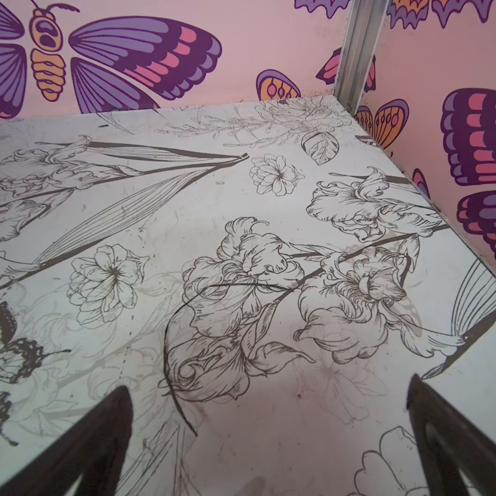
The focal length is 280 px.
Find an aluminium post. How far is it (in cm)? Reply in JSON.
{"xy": [356, 52], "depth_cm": 41.2}
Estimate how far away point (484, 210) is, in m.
0.289
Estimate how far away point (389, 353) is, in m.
0.184
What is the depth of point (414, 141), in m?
0.364
